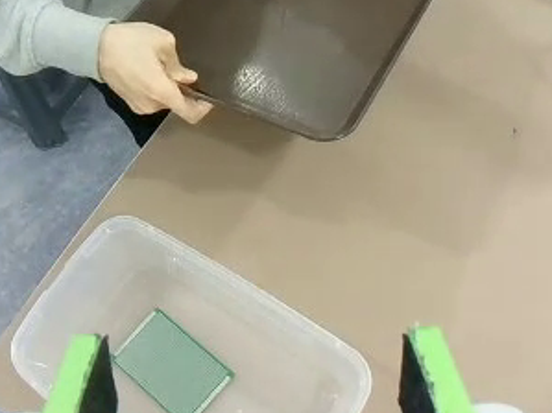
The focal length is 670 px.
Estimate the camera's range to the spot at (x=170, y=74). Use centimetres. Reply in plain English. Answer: The spot at (x=170, y=74) sits 64.5 cm from the camera.
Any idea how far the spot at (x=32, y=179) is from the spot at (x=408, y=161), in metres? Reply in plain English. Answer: The vector from the spot at (x=32, y=179) to the spot at (x=408, y=161) has a length of 1.327 m.
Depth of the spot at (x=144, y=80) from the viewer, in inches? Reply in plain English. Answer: The spot at (x=144, y=80) appears at a camera distance of 24.9 in.
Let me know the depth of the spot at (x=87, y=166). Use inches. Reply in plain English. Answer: The spot at (x=87, y=166) has a depth from the camera of 72.6 in.
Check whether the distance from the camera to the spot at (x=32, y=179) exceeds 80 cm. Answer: Yes.
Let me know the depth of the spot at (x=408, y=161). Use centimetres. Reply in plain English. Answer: From the lens, the spot at (x=408, y=161) is about 82.1 cm away.
